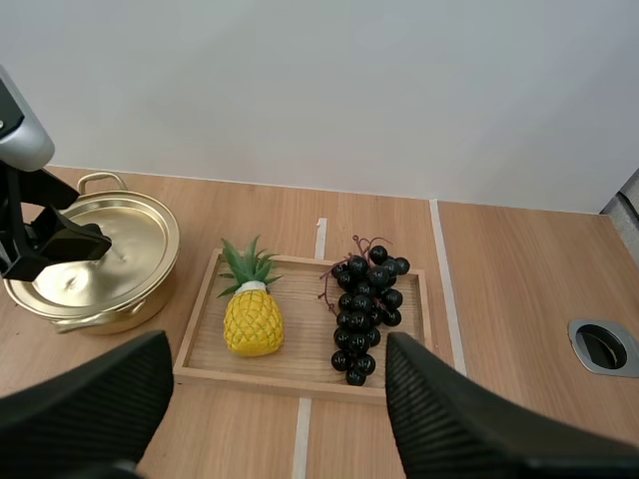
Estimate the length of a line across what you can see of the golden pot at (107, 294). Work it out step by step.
Physical size ~ 17.2 cm
Opposite edges: (56, 330), (153, 200)
Size in the image = sqrt((153 - 56)**2 + (330 - 200)**2) = 162 px
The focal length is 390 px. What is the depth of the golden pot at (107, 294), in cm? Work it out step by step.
Depth = focal length * physical size / size in the image = 390 * 17.2 / 162 = 41.4 cm
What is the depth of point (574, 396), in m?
0.409
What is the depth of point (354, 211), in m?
0.568
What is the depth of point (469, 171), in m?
0.546
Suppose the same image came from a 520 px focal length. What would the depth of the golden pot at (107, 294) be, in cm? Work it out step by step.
Depth = focal length * physical size / size in the image = 520 * 17.2 / 162 = 55.2 cm
